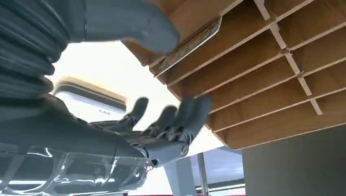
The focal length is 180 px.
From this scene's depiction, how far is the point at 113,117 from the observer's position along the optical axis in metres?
0.360
